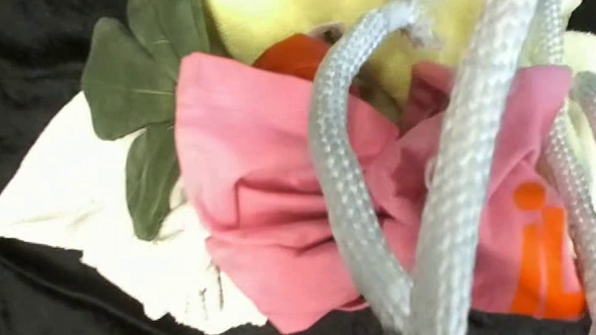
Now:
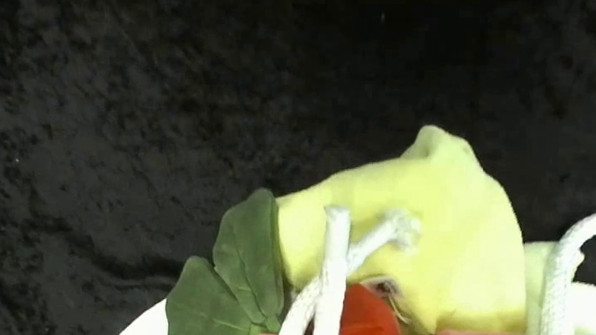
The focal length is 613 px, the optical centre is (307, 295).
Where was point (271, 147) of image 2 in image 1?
out of view
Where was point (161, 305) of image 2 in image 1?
[81, 96]
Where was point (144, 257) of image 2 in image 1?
[50, 38]
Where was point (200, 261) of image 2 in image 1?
[110, 23]
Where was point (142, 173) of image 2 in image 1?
out of view
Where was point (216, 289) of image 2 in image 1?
[130, 51]
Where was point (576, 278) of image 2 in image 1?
[571, 25]
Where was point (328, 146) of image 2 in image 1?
out of view
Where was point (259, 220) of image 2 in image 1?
out of view
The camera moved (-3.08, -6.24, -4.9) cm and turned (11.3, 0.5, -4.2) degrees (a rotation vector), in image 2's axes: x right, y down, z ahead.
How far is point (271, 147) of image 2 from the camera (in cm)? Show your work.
In image 1: out of view, so can't triangulate
Depth by eye ≈ 42.2 cm
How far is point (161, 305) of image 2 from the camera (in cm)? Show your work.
In image 1: (81, 96)
Lens distortion: small
With the camera's turn undone = (81, 96) rotated by (-11.3, -0.5, 4.2) degrees = (95, 207)
Parallax in y = 207 - 305 = -98 px
Pixels from centre = 207 - 295 = -88 px
Depth = (focal length × move down - pixels from centre × move ahead) / parallax = (613 × (-6.24) - (-88) × (-4.9)) / (-98) = (-3825.12 - 431.2) / (-98) = -4256.32 / (-98) = 43.4 cm
